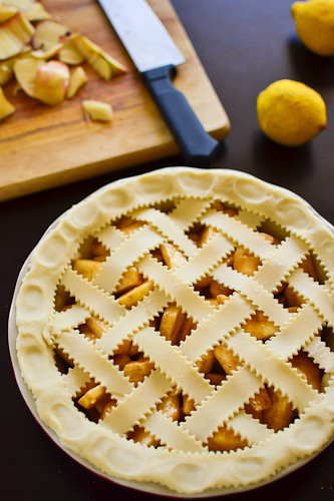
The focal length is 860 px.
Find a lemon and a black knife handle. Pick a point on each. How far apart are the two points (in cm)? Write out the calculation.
Lemon: at (291, 112), depth ≈ 83.1 cm
Black knife handle: at (181, 117), depth ≈ 84.4 cm
Gap in the image plane ≈ 10.6 cm
Depth gap = 84.4 - 83.1 = 1.3 cm
Total distance = √(gap in the image plane² + depth gap²) = √(10.6² + 1.3²) = 10.7 cm
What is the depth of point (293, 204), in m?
0.756
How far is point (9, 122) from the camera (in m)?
0.881
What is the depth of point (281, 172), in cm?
88.4
